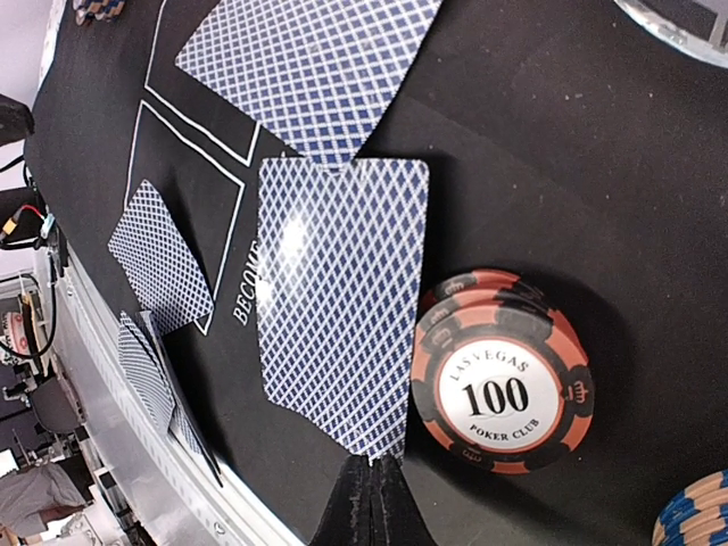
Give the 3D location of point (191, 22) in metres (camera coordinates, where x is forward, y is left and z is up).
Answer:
(0.123, 0.070, 0.100)

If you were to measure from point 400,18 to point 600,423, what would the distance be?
3.99 inches

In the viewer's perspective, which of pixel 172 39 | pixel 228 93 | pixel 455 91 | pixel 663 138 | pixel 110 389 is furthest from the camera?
pixel 110 389

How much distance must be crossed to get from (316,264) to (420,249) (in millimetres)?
32

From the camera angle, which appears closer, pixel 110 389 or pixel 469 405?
pixel 469 405

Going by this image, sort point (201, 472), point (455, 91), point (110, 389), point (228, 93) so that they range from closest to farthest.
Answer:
point (455, 91)
point (228, 93)
point (201, 472)
point (110, 389)

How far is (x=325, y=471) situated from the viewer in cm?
12.9

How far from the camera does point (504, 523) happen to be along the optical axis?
3.53 inches

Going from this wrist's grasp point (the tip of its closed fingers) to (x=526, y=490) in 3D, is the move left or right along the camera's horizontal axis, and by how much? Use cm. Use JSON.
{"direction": "right", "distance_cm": 4.0}

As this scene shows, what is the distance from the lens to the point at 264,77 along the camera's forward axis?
9.6 cm

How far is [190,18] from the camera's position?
0.12m

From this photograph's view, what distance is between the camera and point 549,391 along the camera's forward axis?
65 mm

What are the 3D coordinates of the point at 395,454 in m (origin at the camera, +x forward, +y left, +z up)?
(0.100, -0.008, -0.051)

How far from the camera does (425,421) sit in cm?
8.3

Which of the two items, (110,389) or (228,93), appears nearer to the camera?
(228,93)

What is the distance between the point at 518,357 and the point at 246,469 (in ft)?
0.51

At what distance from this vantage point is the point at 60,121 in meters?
0.26

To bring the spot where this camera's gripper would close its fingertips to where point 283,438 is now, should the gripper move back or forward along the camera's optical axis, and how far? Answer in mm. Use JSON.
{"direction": "forward", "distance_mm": 45}

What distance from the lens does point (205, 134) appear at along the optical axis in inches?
5.03

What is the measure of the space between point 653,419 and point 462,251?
5.8 cm

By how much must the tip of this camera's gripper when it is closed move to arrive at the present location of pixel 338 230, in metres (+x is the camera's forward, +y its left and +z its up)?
(0.002, 0.008, 0.062)

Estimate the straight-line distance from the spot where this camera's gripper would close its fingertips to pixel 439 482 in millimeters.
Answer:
23

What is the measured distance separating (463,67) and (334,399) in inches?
3.71

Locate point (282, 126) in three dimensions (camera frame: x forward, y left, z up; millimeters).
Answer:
(95, 22, 38)

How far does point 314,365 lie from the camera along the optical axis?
11.2 cm

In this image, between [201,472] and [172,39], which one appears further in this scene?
[201,472]

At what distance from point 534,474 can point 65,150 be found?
1.260 ft
